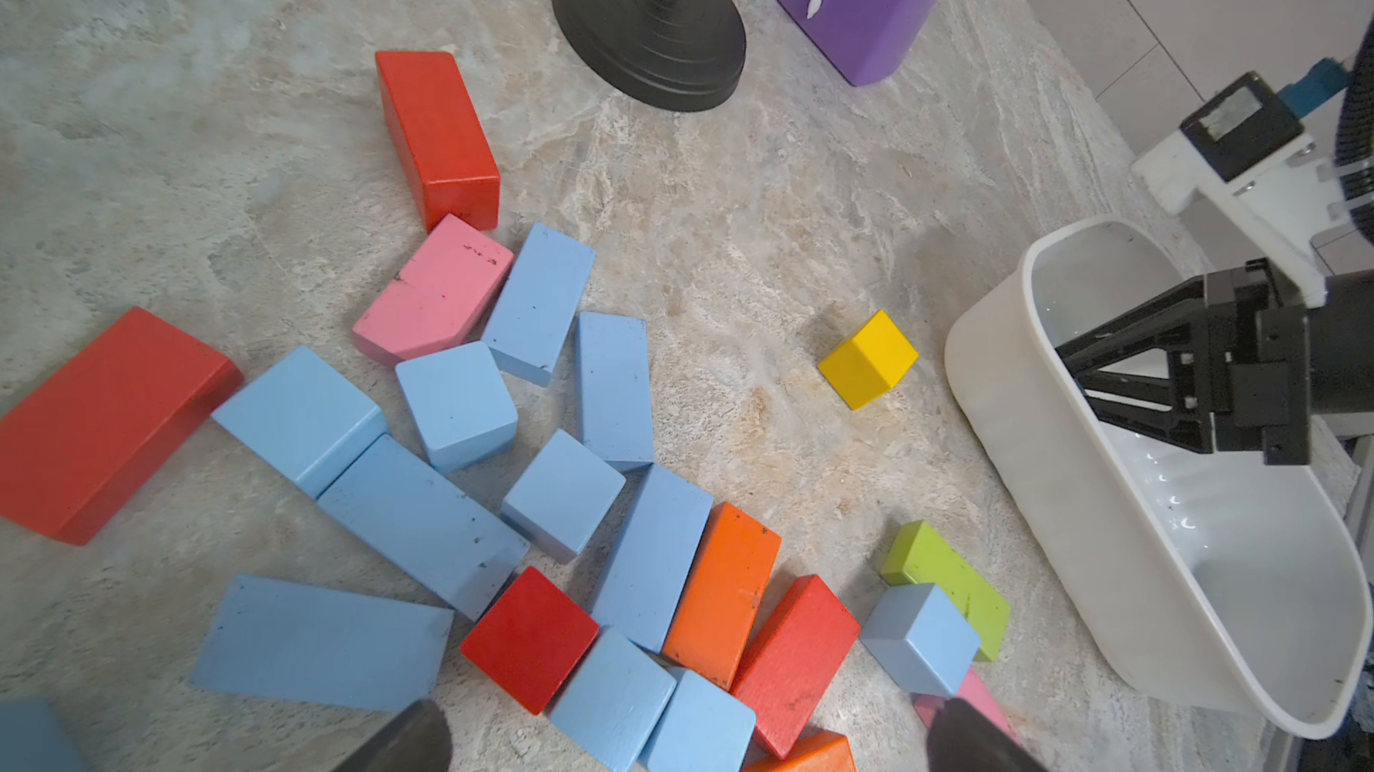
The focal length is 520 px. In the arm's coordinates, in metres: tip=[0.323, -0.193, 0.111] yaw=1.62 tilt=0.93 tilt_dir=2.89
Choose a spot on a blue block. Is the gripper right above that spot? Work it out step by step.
Blue block: at (392, 501)
Where the gripper would land: (610, 695)
Gap right in the image ≈ -0.070 m
Gap up in the image ≈ 0.051 m
Image right, in the arm's axes = (cos(yaw), sin(yaw)) = (cos(1.62), sin(1.62)) = (-0.049, 0.999)
Image up, in the arm's axes = (-sin(yaw), cos(yaw)) = (-0.999, -0.049)
Move = gap right · image right + gap up · image up = -0.070 · (-0.049, 0.999) + 0.051 · (-0.999, -0.049) = (-0.048, -0.072) m
Goal = tip + move = (0.323, -0.193) + (-0.048, -0.072) = (0.275, -0.265) m
Length of the move = √((-0.048)² + (-0.072)²) = 0.087 m
Lined up (within 0.02 m)? 0.087 ≥ 0.02, so no
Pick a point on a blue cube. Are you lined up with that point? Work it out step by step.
Blue cube: at (562, 495)
Where the gripper would land: (610, 695)
Gap right in the image ≈ -0.019 m
Gap up in the image ≈ 0.055 m
Image right, in the arm's axes = (cos(yaw), sin(yaw)) = (cos(1.62), sin(1.62)) = (-0.049, 0.999)
Image up, in the arm's axes = (-sin(yaw), cos(yaw)) = (-0.999, -0.049)
Move = gap right · image right + gap up · image up = -0.019 · (-0.049, 0.999) + 0.055 · (-0.999, -0.049) = (-0.054, -0.022) m
Goal = tip + move = (0.323, -0.193) + (-0.054, -0.022) = (0.269, -0.215) m
Length of the move = √((-0.054)² + (-0.022)²) = 0.058 m
Lined up (within 0.02 m)? 0.058 ≥ 0.02, so no
